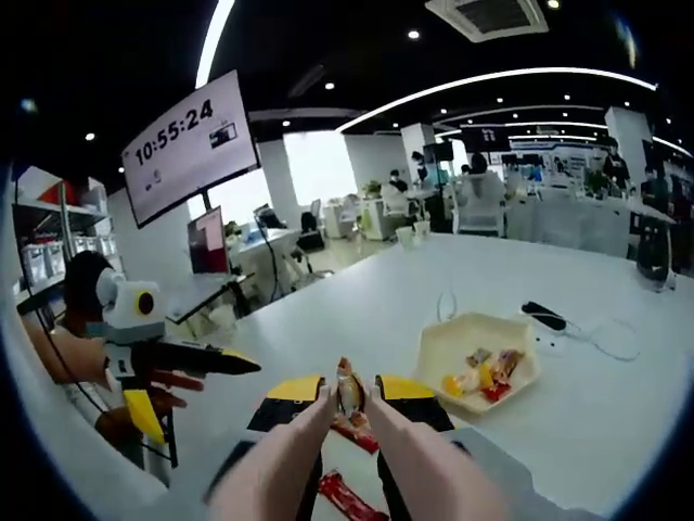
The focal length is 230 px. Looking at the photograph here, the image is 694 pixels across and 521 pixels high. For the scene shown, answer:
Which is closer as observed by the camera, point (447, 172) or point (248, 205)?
point (447, 172)

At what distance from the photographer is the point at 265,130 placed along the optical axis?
4.137 m

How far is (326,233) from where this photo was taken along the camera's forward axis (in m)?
5.081

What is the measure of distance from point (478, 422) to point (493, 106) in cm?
612.8

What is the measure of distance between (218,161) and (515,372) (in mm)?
854

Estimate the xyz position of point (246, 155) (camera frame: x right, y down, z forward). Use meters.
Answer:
(-0.301, -0.326, 0.552)

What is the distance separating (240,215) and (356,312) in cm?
450.6

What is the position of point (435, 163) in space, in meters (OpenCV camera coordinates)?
(1.424, -1.804, 3.430)

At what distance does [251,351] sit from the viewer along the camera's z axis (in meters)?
0.481

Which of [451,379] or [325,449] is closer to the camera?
[325,449]

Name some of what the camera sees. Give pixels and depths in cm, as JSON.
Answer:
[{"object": "small orange-wrapped snack", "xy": [347, 391], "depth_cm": 11.1}, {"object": "cream container", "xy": [433, 345], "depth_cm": 37.4}]

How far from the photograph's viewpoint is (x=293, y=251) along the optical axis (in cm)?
249.1

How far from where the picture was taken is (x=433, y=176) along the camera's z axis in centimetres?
371.6

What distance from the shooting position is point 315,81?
2695mm

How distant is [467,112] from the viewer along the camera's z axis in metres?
4.140

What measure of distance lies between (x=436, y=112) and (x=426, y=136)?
810 millimetres

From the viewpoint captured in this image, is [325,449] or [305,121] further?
[305,121]

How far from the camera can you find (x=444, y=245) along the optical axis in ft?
2.904
